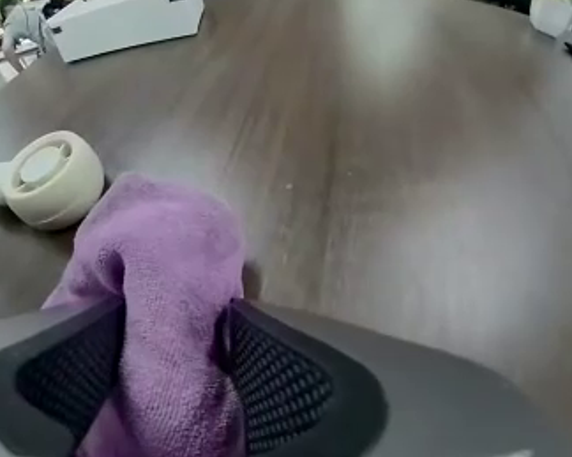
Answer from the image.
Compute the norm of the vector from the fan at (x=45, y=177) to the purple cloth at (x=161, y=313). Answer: Approx. 4.9 in
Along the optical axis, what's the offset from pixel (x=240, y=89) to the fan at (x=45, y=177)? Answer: Approx. -4.6 in
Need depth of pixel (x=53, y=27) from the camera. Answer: Approx. 9.0 in
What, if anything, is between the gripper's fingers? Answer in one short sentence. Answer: A purple cloth is between the gripper's fingers.
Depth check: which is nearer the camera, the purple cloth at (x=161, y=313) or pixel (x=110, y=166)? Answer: The purple cloth at (x=161, y=313)
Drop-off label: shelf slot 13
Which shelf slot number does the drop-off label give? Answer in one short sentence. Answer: The drop-off label gives shelf slot 13.
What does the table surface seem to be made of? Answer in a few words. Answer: Dark brown wood or wood-look laminate
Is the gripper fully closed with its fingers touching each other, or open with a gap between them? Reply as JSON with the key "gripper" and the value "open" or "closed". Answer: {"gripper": "open"}
